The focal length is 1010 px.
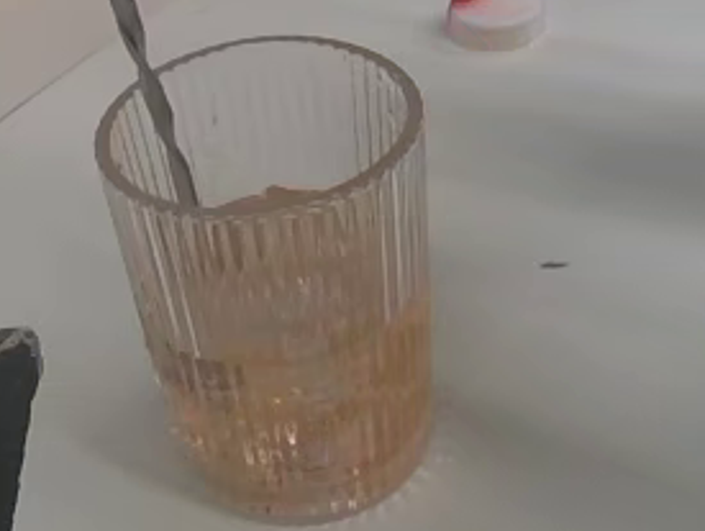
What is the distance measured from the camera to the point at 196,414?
23.9 centimetres

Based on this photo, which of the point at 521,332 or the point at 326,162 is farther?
the point at 521,332

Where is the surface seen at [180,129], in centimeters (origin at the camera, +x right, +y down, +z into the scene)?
(-3.9, -3.1, 23.1)

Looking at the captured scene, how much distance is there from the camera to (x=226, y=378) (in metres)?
0.228

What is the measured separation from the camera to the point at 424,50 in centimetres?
40.5

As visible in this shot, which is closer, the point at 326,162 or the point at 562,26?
the point at 326,162

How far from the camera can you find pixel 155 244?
20.8cm

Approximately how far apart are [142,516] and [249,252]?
83 mm

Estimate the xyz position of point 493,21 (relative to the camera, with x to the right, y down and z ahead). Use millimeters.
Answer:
(55, -95, 400)

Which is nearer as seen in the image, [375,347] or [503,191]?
[375,347]

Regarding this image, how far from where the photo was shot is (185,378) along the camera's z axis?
9.15 inches

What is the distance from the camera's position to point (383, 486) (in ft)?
0.803

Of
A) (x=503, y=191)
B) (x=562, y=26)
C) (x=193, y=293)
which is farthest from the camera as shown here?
(x=562, y=26)

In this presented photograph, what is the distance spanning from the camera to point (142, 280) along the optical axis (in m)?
0.220

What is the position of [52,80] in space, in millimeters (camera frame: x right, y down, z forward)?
(-124, -76, 413)

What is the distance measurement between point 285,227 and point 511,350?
0.100 m

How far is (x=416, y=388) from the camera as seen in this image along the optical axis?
0.799ft

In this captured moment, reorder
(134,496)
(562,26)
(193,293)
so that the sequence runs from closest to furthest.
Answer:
1. (193,293)
2. (134,496)
3. (562,26)

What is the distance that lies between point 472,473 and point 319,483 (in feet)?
0.125

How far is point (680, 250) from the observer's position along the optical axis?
11.94 inches

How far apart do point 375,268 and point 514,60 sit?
0.202 m

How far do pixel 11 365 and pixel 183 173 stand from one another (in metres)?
0.140

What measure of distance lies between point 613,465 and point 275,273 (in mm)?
99
